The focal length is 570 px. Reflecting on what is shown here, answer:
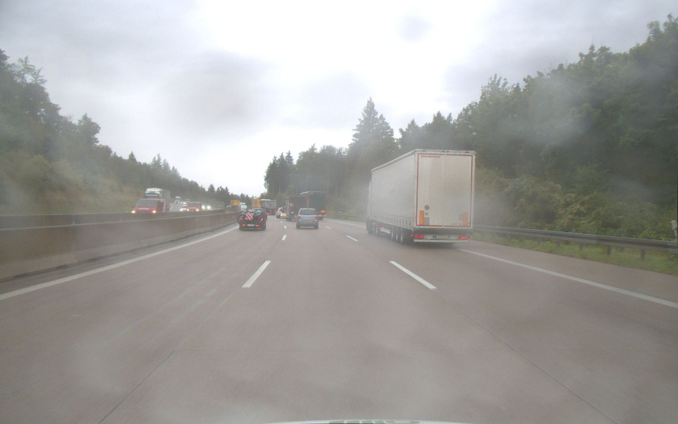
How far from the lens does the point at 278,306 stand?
30.0ft

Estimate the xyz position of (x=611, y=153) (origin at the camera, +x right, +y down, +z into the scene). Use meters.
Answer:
(21.44, -4.23, 45.74)

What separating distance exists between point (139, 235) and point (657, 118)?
31.6 metres

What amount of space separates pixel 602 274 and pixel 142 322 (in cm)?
1144

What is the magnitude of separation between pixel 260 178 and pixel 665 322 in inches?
1280

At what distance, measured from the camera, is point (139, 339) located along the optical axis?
22.4ft

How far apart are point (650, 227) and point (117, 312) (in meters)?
23.7

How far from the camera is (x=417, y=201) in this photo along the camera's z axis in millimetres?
22935

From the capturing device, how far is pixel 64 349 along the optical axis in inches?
247

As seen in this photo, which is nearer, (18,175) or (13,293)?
(13,293)

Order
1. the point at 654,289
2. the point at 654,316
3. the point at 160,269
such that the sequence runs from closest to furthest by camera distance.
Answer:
the point at 654,316 → the point at 654,289 → the point at 160,269

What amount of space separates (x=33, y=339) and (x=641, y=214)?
92.4ft

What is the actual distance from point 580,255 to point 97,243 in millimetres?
15912

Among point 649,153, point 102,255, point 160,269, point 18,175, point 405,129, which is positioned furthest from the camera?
point 18,175

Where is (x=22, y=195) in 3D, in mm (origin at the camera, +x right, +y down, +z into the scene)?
(-36836, -1440, 65298)

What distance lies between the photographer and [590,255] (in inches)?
768

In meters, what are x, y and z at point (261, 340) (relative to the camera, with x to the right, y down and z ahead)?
(-1.00, 1.51, 6.83)

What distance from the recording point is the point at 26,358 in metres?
5.94

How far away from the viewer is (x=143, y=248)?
842 inches

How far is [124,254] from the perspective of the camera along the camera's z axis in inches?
752

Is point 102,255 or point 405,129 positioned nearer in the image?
point 102,255

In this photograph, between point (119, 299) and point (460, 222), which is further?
point (460, 222)

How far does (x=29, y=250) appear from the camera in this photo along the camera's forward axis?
1296 cm
